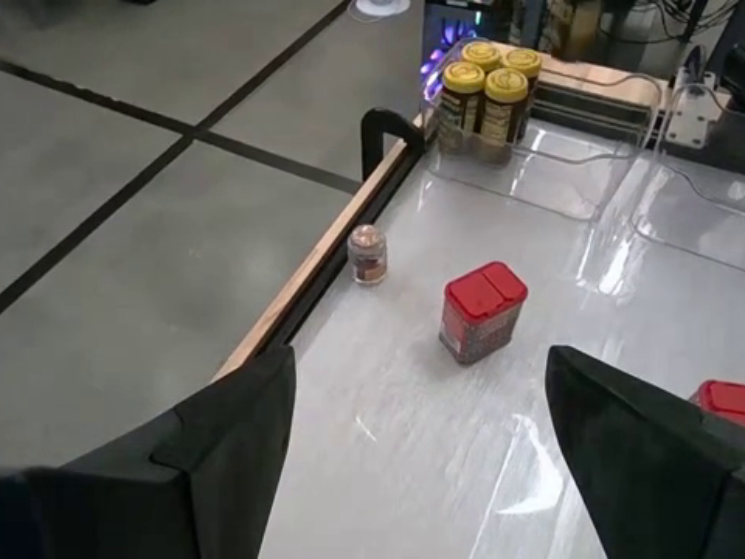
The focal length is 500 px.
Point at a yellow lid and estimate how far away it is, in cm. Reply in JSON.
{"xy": [506, 84], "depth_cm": 57.9}
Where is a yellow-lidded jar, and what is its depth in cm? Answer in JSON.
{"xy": [461, 98], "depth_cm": 60.5}
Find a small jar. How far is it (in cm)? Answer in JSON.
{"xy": [365, 243], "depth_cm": 51.1}
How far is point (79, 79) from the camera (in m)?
2.452
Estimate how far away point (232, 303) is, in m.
1.603
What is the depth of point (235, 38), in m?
2.671
